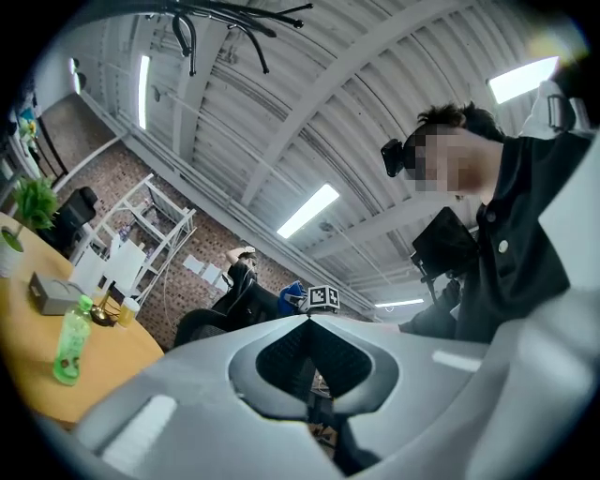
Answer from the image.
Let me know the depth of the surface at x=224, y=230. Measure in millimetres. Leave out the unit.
2442
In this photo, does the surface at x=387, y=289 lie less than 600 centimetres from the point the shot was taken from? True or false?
true
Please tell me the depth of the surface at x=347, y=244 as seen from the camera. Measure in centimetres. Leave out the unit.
232.2
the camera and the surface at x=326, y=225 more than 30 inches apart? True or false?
true
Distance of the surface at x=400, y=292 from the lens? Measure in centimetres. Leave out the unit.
321.2
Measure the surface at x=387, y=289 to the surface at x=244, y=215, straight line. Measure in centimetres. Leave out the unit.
369.7
